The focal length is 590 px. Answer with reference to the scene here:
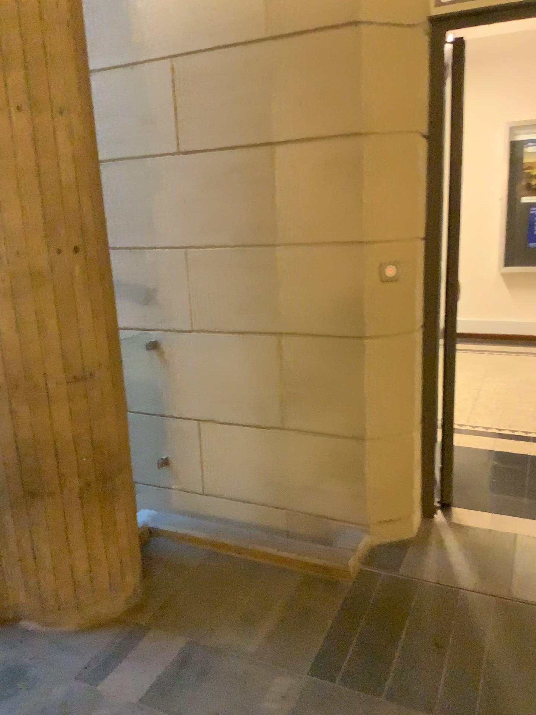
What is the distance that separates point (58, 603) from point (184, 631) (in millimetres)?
475

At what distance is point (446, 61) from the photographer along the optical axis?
2.42 m

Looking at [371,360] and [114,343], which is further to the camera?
[371,360]

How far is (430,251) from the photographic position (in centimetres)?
251

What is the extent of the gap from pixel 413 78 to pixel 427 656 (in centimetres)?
206

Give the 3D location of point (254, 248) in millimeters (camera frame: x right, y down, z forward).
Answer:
(-54, -429, 2514)

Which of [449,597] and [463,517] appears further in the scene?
[463,517]

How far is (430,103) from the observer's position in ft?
7.75

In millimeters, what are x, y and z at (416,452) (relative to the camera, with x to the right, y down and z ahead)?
(666, 459, 2643)

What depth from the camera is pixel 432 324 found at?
260 cm

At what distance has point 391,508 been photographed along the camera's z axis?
2.63m

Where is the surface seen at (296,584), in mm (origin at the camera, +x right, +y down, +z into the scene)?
(115, 927, 2346)

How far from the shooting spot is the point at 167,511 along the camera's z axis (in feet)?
9.86

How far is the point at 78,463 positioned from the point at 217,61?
1659 mm

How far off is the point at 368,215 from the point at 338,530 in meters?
1.36

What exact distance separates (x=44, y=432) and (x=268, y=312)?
1.04 metres

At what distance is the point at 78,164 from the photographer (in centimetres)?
193

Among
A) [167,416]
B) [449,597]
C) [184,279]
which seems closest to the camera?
[449,597]

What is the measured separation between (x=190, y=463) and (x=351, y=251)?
133cm

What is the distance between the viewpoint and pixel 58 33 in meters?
1.82

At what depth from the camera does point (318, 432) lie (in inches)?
102

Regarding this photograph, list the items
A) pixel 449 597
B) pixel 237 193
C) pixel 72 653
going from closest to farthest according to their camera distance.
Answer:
pixel 72 653, pixel 449 597, pixel 237 193

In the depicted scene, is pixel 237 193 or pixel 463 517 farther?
pixel 463 517
